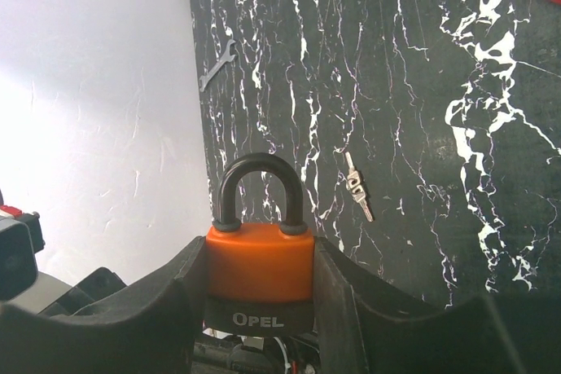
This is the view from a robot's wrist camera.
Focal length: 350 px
- Suppose someone insists the key seen at (353, 178) is not farther from the camera than the padlock. Are they wrong or right?
= wrong
- If the camera may only move in a straight line, which of the key seen at (353, 178) or the padlock is the shorter trip to bump?
= the padlock
- If this picture were rotated 180 degrees, would the black shackle end up to the left or right of the key seen at (353, 178)?
= right
